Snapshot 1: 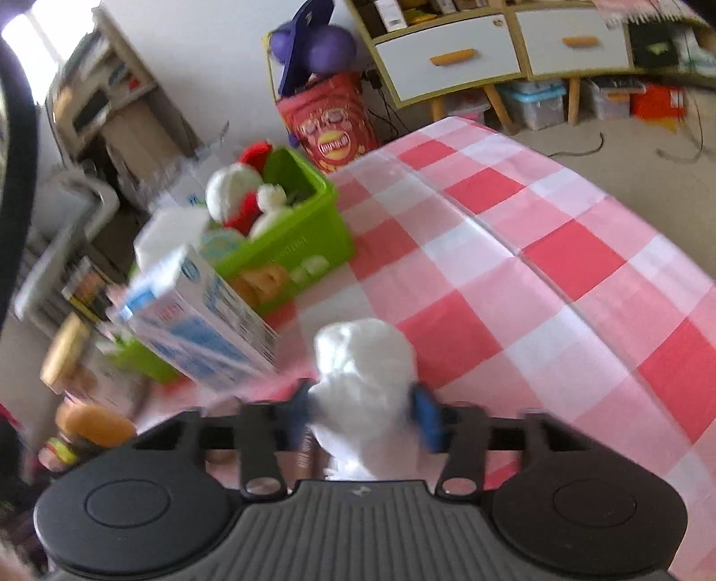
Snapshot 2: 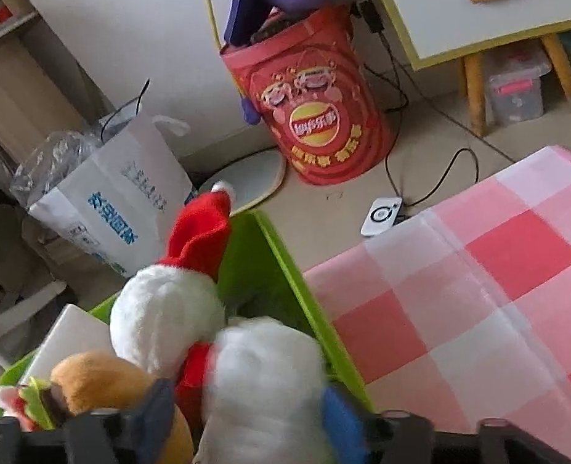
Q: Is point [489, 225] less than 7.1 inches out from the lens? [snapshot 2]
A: No
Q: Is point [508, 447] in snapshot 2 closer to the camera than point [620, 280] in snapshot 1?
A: Yes
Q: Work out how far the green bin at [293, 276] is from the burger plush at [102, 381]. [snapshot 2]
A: ~4.4 inches
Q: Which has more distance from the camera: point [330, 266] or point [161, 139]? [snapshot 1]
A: Point [161, 139]
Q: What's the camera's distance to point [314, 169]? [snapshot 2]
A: ~38.1 inches
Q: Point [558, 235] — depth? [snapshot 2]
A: ~9.6 inches
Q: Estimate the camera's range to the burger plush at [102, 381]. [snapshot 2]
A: ~5.7 inches
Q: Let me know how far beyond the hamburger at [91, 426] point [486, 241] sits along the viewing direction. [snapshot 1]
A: ~2.8 inches
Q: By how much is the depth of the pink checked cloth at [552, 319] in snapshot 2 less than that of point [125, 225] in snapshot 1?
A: 48.2 inches
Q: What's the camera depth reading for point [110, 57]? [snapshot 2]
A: ~43.4 inches
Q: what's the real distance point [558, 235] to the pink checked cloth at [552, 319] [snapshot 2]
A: ~2.4 inches
